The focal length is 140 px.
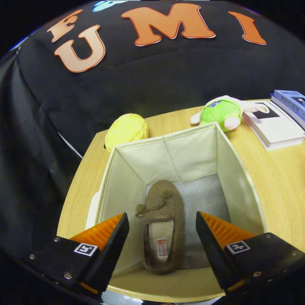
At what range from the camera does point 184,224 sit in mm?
245

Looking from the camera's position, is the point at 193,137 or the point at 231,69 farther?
the point at 231,69

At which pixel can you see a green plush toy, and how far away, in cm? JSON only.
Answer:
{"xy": [220, 112], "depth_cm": 33.5}

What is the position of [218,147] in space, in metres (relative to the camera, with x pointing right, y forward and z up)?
(0.115, 0.224, 0.012)

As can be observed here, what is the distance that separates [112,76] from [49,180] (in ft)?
2.696

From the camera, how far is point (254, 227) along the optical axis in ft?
0.320

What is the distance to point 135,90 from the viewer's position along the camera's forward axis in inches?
24.89

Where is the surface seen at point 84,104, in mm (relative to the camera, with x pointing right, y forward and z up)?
(-401, 707, 323)

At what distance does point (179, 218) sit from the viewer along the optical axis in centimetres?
22.9

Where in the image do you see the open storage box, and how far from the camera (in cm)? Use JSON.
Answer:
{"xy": [124, 169], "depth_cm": 26.4}

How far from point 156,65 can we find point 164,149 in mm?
533

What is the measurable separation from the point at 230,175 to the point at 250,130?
1.005 feet

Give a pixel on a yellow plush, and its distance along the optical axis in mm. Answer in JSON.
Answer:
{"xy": [125, 129], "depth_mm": 442}

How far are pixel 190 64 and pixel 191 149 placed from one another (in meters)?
0.536

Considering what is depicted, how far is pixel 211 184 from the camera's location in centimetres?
28.9

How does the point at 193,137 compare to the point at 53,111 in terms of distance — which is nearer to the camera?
the point at 193,137

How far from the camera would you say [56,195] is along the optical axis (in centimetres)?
74.9

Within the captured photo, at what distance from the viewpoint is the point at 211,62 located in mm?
469

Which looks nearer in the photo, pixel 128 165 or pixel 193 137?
pixel 193 137

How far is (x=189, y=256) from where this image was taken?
7.22 inches
